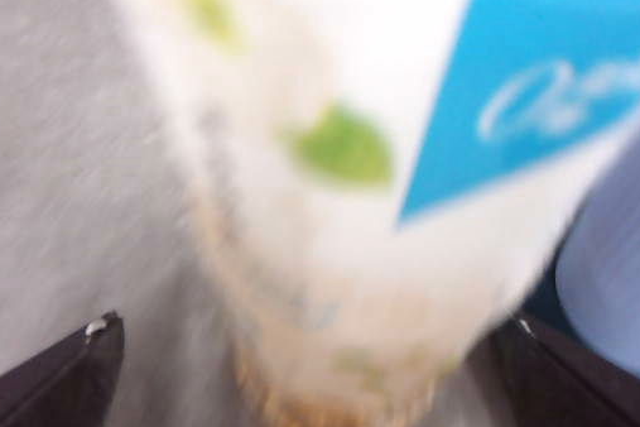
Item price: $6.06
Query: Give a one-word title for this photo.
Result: Packaging
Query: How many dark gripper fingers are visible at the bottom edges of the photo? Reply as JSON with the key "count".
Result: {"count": 2}
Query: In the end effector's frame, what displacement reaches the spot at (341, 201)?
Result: Move 0.3 cm to the right, 4.5 cm up and 4.0 cm back.
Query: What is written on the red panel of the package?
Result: The panel is blue rather than red, and its white script lettering is too blurry to read in full.
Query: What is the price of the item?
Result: It is $6.06
